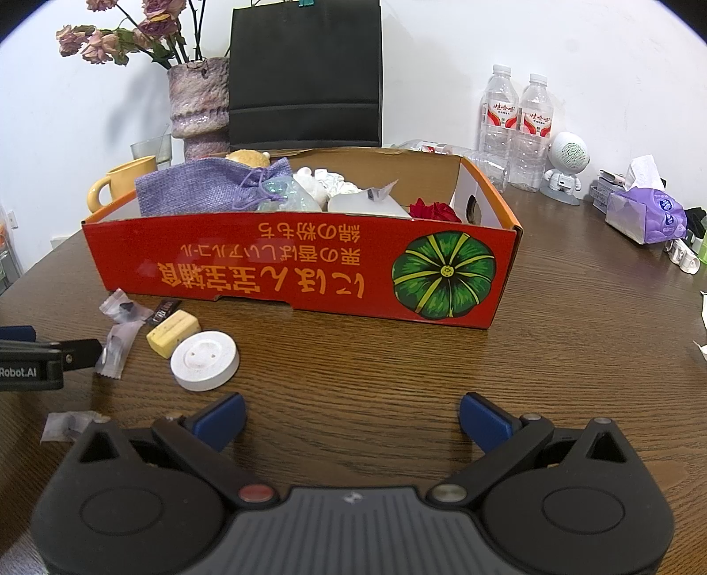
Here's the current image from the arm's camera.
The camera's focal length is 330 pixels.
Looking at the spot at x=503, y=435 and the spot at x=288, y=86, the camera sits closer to the spot at x=503, y=435.
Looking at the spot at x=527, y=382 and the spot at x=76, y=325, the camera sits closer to the spot at x=527, y=382.
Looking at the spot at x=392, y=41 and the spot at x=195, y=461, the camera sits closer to the spot at x=195, y=461.
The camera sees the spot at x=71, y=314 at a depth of 21.6 cm.
